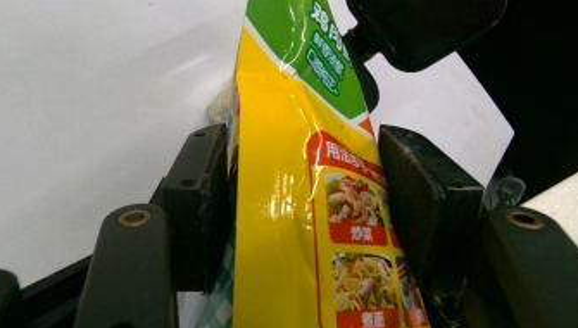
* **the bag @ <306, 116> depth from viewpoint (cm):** 9.1
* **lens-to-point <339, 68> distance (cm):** 10.5
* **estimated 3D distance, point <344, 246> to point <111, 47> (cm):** 22.9
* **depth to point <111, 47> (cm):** 24.2
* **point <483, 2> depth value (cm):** 20.2
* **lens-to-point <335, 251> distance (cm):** 7.9
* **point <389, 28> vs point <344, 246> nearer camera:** point <344, 246>
